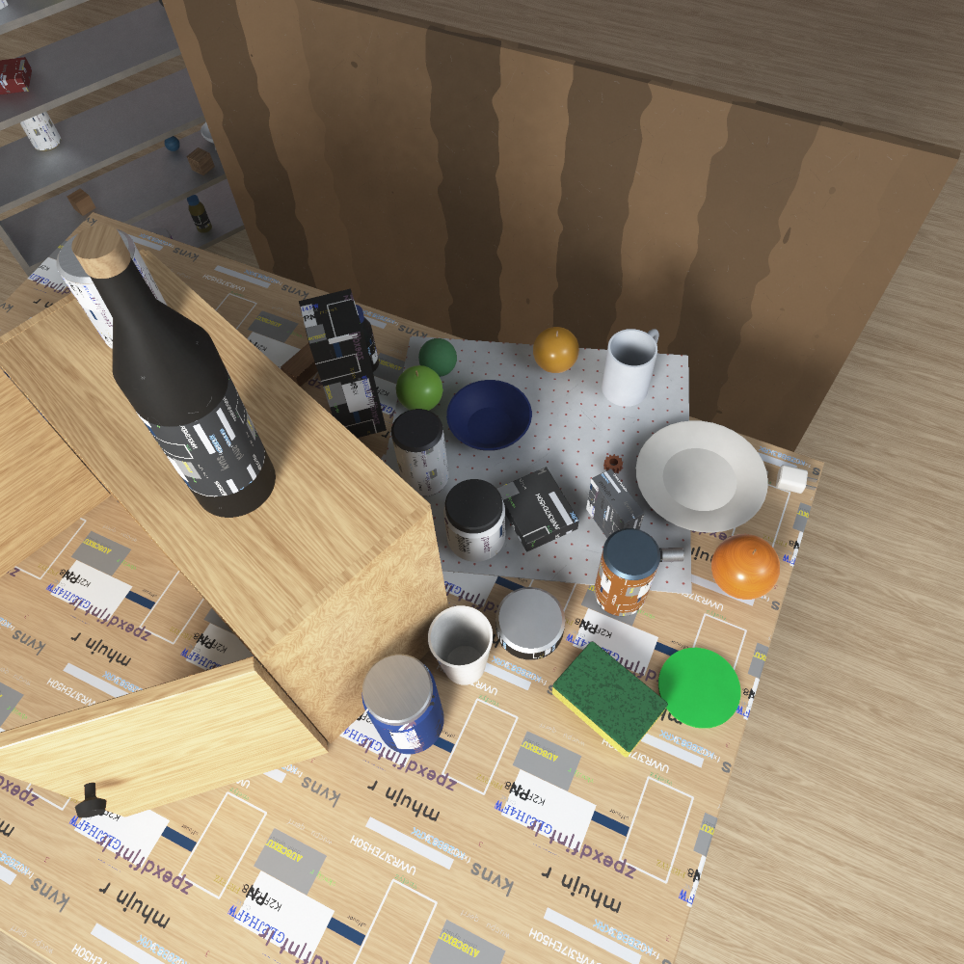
Figure out whether the spot at 200,278 or the spot at 61,446 is nearer the camera. the spot at 61,446
Checking: how far is the can at 626,571 from my camera right now? Use mm. Roughly is fine. roughly 923 millimetres
Depth check: which is nearer the camera, the sponge at 609,698 or the bottle at 177,384? the bottle
I need to know which of the box at 343,361 and the spot at 835,760 is farther from the camera. the spot at 835,760
How far does the spot at 547,650 lie from the point of view of this shot? Use mm. Roughly is fine. roughly 979 millimetres
